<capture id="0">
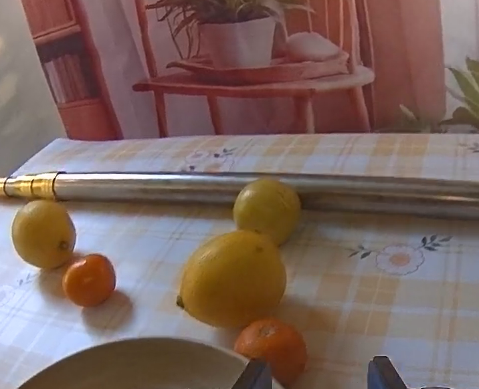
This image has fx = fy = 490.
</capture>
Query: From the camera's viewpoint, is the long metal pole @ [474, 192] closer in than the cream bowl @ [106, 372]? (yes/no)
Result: No
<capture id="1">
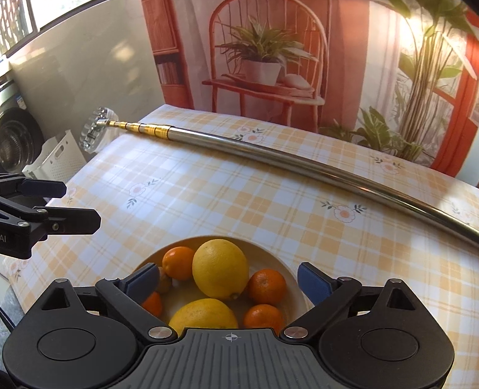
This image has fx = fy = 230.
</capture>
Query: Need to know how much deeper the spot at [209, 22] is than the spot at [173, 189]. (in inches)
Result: ~10.8 in
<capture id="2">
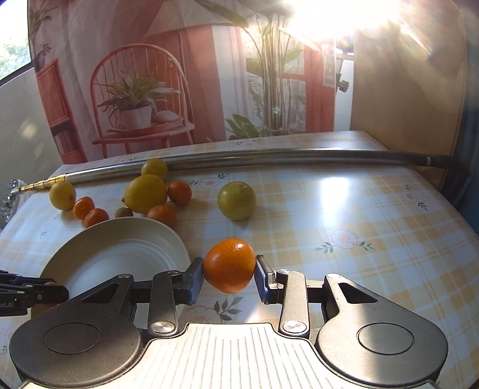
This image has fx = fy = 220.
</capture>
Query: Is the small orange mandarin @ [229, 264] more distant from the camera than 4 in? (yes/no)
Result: Yes
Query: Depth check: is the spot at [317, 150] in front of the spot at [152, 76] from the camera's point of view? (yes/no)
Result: Yes
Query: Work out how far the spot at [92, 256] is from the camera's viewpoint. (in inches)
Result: ~9.6 in
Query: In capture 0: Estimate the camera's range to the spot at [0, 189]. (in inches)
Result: ~22.1 in
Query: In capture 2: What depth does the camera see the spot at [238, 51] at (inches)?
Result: ~22.9 in
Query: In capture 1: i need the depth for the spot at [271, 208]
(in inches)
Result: ~12.3 in
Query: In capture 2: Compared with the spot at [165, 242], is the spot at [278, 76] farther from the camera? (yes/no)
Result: Yes
